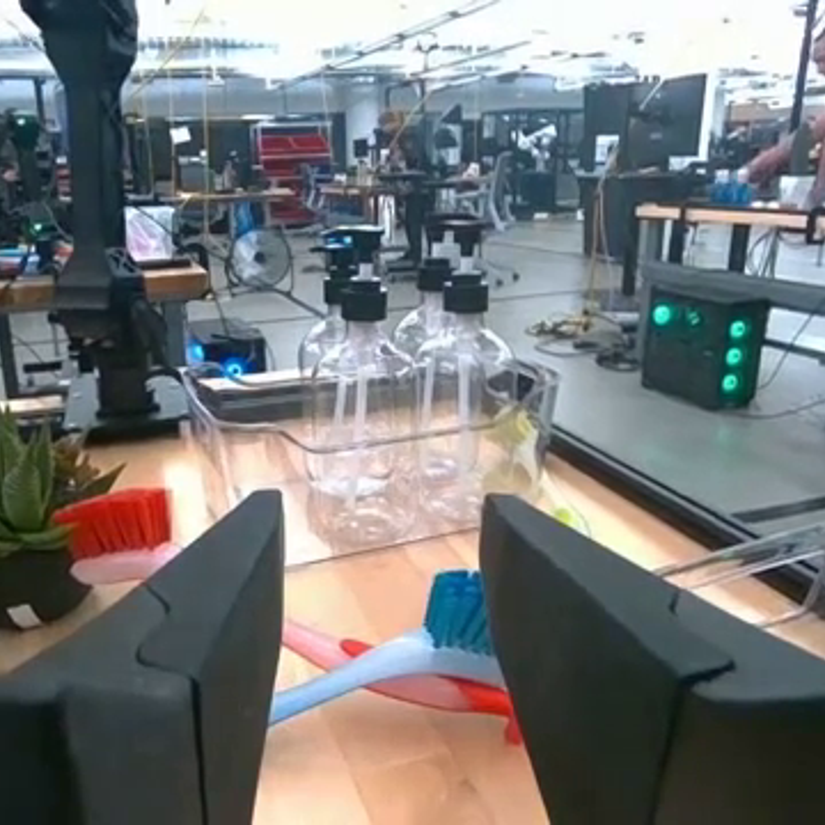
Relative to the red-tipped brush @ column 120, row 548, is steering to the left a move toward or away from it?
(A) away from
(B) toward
(B) toward
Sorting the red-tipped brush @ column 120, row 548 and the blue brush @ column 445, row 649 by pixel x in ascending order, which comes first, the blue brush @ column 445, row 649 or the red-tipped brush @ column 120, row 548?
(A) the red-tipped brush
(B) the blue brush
(A) the red-tipped brush
